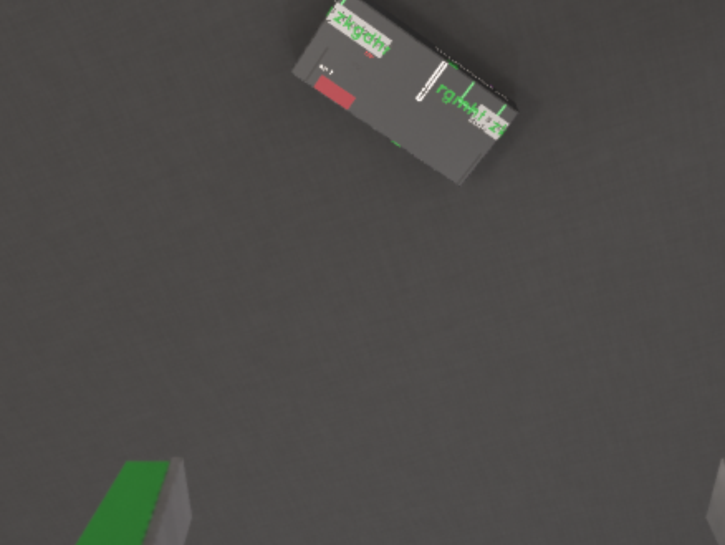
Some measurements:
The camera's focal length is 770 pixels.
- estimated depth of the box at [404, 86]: 364 mm
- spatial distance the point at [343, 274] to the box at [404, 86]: 120 mm
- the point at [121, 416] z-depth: 494 mm
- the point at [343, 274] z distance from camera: 437 mm
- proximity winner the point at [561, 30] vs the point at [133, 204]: the point at [561, 30]
